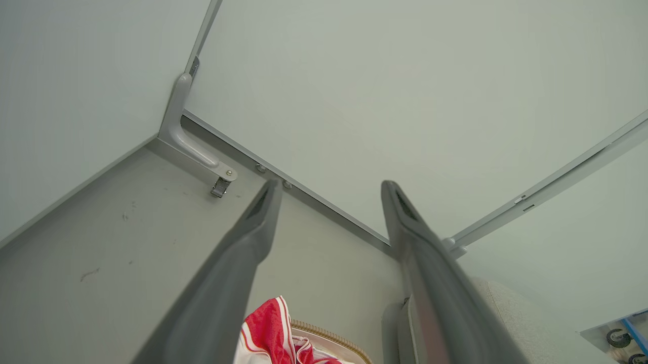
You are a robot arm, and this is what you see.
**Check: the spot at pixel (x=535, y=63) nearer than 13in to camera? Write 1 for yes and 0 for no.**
0

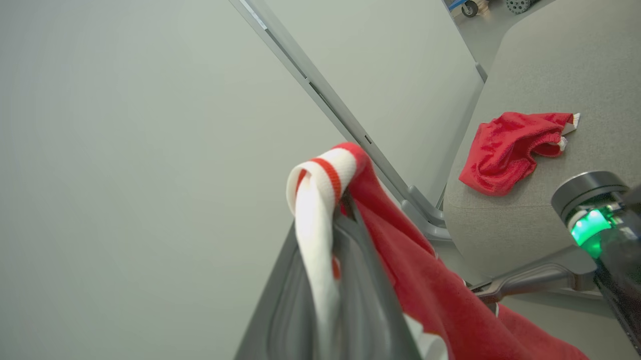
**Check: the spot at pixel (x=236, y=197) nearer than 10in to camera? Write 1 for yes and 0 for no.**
0

